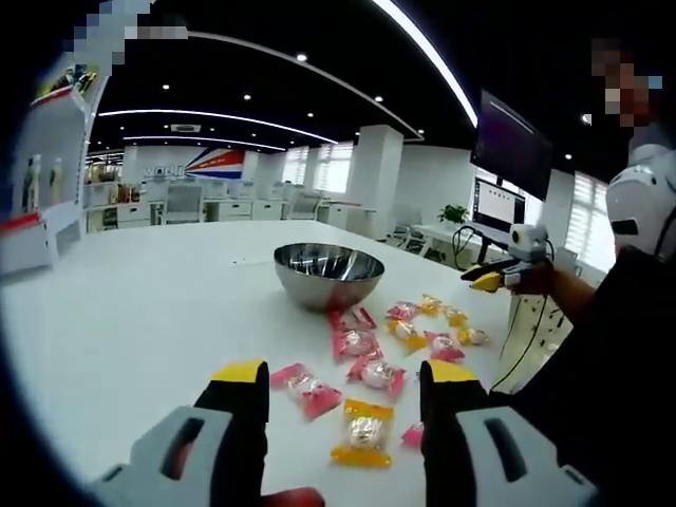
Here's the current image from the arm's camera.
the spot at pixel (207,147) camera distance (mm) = 5720
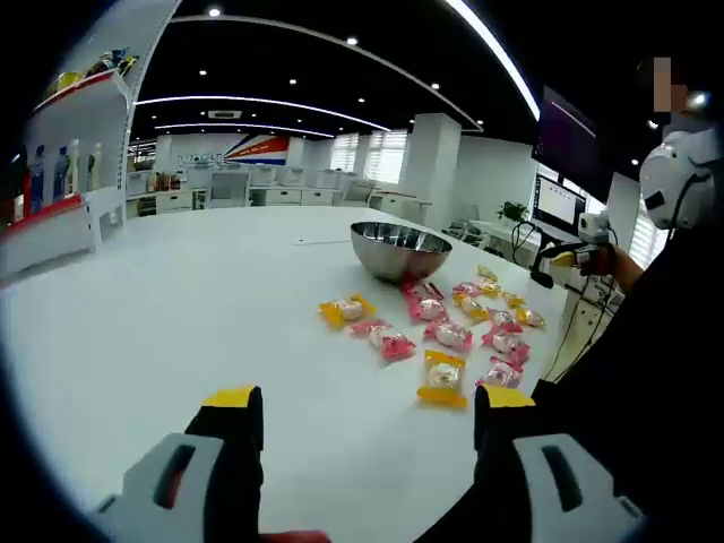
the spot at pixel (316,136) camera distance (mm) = 6219
